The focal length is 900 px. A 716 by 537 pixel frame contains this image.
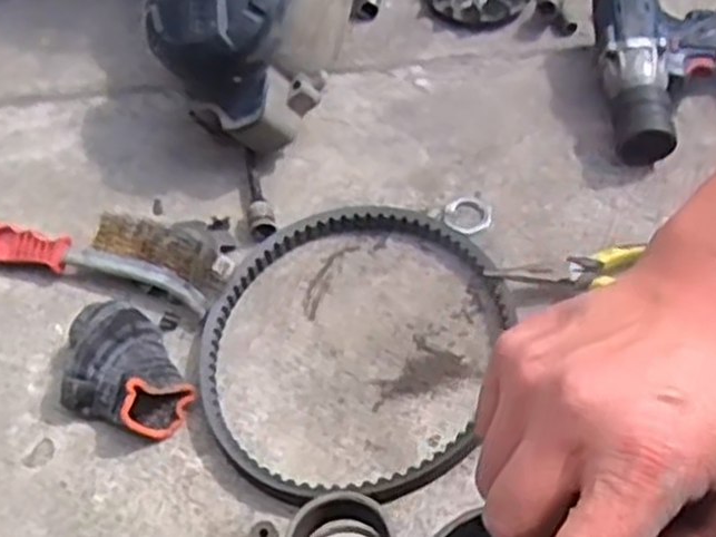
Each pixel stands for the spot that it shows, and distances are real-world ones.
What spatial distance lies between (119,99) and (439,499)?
48.4cm

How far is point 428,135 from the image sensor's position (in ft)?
2.565

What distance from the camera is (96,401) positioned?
626mm

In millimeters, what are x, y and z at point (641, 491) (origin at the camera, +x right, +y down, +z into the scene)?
(84, 66, 263)

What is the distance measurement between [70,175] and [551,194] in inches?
16.18

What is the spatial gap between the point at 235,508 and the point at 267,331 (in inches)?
5.55

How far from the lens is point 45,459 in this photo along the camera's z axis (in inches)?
24.36

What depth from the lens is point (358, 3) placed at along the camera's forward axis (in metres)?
0.878

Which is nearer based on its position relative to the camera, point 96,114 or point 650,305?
point 650,305

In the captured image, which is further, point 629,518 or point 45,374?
point 45,374

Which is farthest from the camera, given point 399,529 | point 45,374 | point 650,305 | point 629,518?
point 45,374

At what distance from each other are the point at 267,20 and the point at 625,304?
0.464m

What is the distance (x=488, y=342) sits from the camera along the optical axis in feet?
2.151

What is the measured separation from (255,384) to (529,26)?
433mm

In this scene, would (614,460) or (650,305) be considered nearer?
(614,460)

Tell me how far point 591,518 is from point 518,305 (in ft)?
1.309

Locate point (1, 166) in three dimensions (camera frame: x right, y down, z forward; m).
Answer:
(-0.311, -0.089, 0.789)

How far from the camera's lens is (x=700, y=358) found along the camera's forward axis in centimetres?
28.9

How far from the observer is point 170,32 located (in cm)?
71.7

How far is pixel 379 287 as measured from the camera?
0.692 meters

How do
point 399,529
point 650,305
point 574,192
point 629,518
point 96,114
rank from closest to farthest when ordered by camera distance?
point 629,518
point 650,305
point 399,529
point 574,192
point 96,114

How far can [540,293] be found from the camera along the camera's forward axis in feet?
2.158

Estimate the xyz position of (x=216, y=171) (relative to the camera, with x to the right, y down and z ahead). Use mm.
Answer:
(-123, -85, 781)
